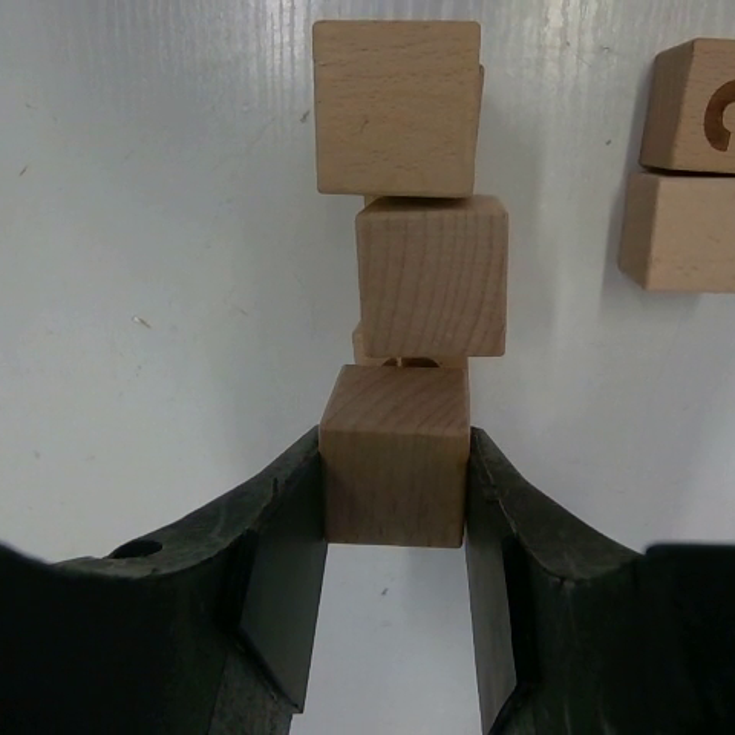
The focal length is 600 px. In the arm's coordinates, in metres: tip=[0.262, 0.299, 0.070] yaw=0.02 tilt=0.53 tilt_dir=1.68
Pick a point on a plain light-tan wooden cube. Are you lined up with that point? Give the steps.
Plain light-tan wooden cube: at (694, 230)
Where the gripper would land: (398, 438)
Gap right in the image: about 0.075 m
Gap up in the image: about 0.048 m
Image right, in the arm's axes = (cos(yaw), sin(yaw)) = (cos(0.02), sin(0.02)) = (1.000, 0.020)
Image up, in the arm's axes = (-sin(yaw), cos(yaw)) = (-0.020, 1.000)
Move = gap right * image right + gap up * image up = 0.075 * (1.000, 0.020) + 0.048 * (-0.020, 1.000) = (0.074, 0.050) m
Goal = tip + move = (0.262, 0.299) + (0.074, 0.050) = (0.336, 0.349) m
Distance to move = sqrt(0.074^2 + 0.050^2) = 0.089 m
Lined up (within 0.02 m)? 0.089 >= 0.02, so no
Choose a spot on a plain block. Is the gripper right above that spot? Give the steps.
Plain block: at (432, 256)
Where the gripper would land: (398, 438)
Gap right in the image: about 0.009 m
Gap up in the image: about 0.048 m
Image right, in the arm's axes = (cos(yaw), sin(yaw)) = (cos(0.02), sin(0.02)) = (1.000, 0.020)
Image up, in the arm's axes = (-sin(yaw), cos(yaw)) = (-0.020, 1.000)
Move = gap right * image right + gap up * image up = 0.009 * (1.000, 0.020) + 0.048 * (-0.020, 1.000) = (0.008, 0.048) m
Goal = tip + move = (0.262, 0.299) + (0.008, 0.048) = (0.270, 0.347) m
Distance to move = sqrt(0.008^2 + 0.048^2) = 0.049 m
Lined up (within 0.02 m)? 0.049 >= 0.02, so no
